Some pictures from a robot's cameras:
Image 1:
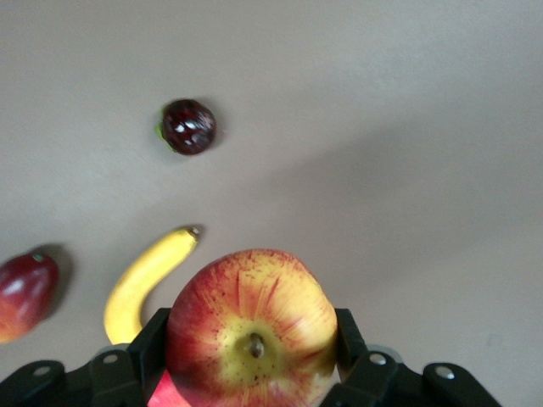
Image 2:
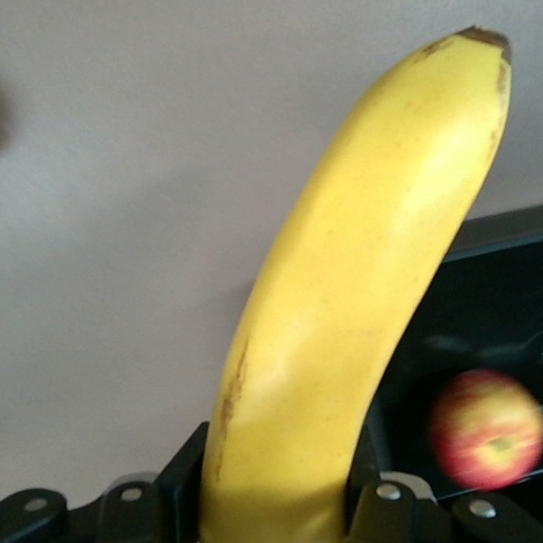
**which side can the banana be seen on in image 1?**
left

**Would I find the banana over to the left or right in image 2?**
right

